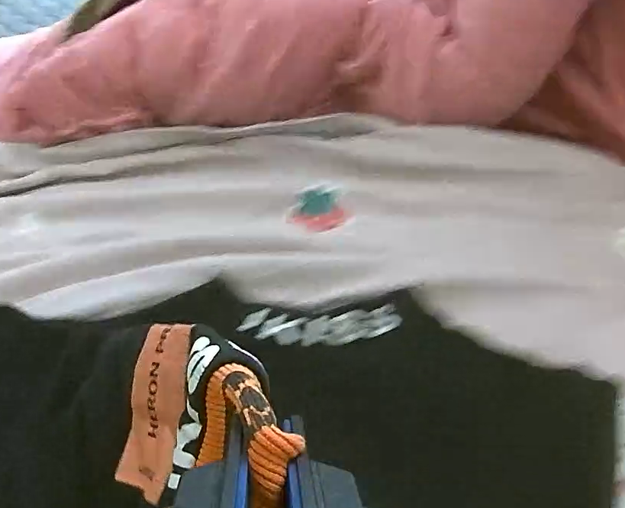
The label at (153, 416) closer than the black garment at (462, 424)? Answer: Yes.
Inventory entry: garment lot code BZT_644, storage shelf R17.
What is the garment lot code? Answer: BZT_644
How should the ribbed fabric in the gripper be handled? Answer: pinch firmly, lift slowly without stretching
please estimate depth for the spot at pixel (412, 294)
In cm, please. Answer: Approximately 30.9 centimeters.
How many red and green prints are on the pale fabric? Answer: one
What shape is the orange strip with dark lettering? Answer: a long rectangle
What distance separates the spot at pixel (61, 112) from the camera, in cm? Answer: Approximately 48.8 centimeters.
